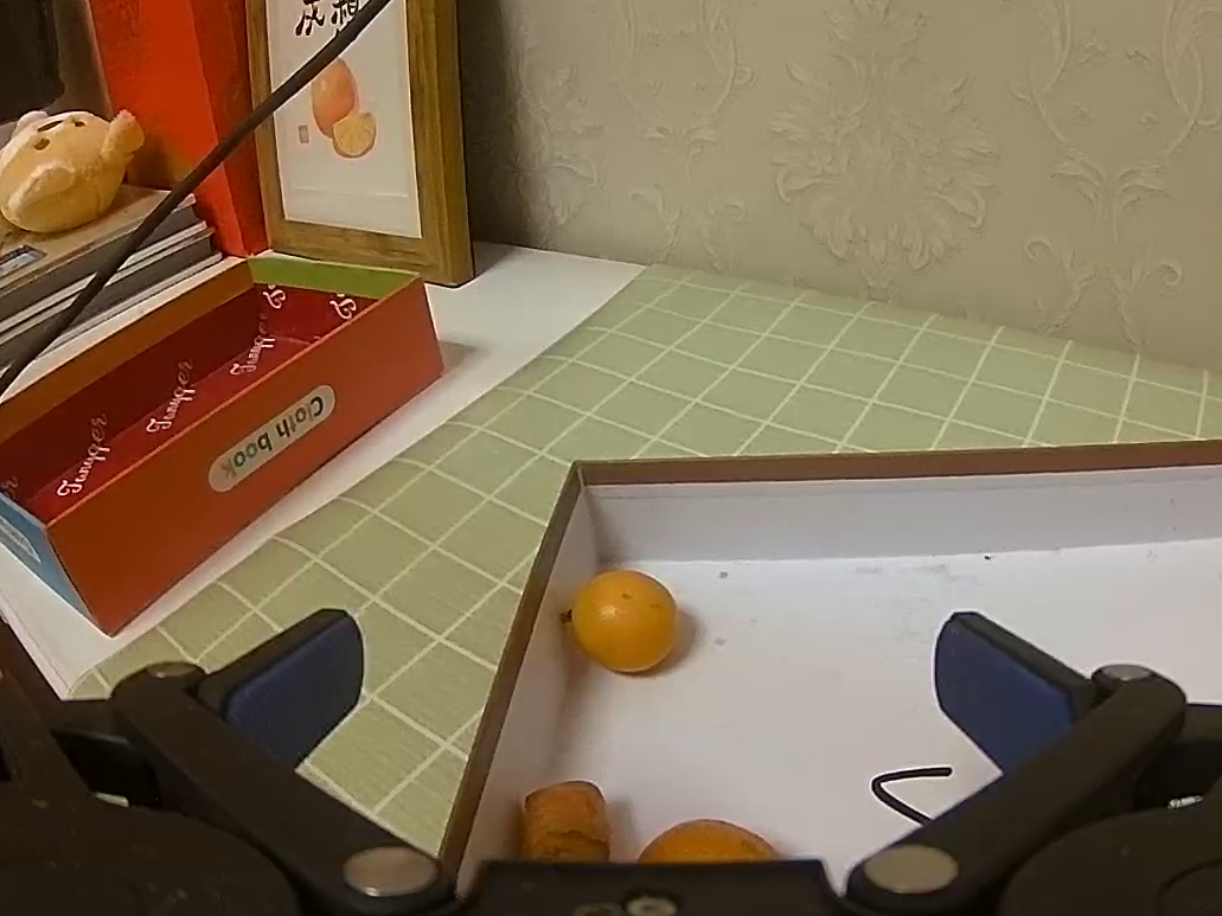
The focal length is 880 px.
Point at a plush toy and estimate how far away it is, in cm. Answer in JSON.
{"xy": [58, 170], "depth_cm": 63.8}
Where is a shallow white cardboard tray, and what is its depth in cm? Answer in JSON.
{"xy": [1210, 559], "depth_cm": 28.2}
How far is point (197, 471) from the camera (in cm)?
34.6
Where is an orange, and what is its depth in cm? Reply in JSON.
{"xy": [625, 619], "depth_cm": 26.8}
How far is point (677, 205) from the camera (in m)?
0.564
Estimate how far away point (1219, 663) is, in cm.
24.2
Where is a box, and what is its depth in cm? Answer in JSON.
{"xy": [190, 394], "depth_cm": 49.8}
